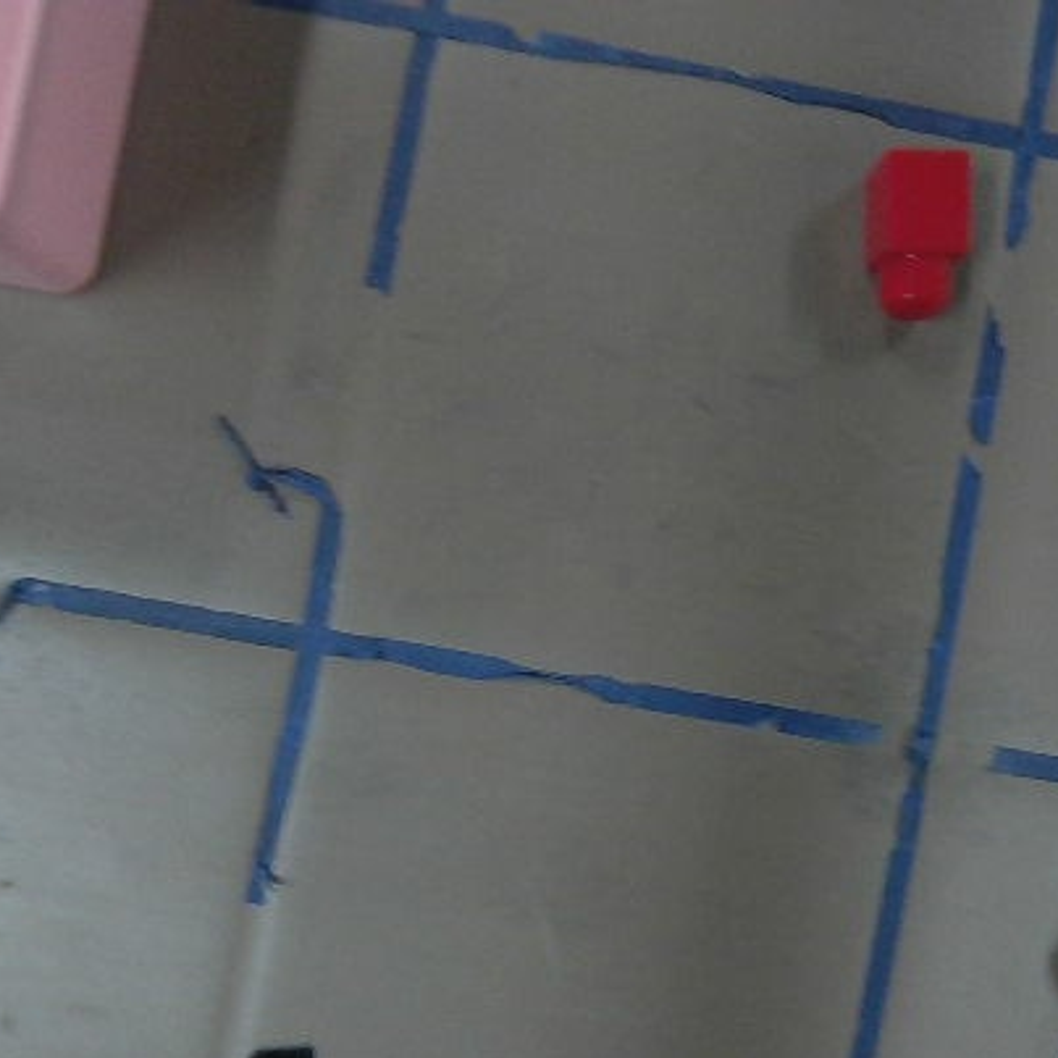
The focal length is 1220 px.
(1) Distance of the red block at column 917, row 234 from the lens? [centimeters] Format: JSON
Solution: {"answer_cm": 44.2}
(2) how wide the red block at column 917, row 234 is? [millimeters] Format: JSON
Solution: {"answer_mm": 38}
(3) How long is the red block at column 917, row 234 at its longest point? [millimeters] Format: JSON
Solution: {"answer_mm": 59}
